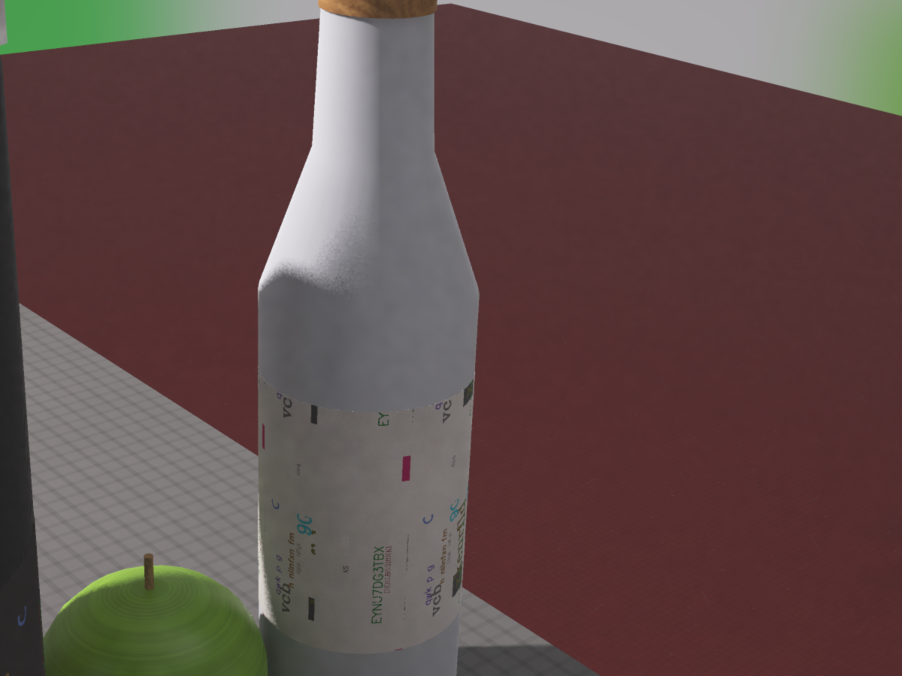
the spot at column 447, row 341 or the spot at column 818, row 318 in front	the spot at column 447, row 341
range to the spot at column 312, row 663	16.4 inches
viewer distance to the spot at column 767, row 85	207.5 inches
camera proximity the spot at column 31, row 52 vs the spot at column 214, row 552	the spot at column 214, row 552
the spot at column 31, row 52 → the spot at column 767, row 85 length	102.1 inches
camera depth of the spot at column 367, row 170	14.7 inches
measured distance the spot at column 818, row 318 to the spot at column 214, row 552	110.6 inches
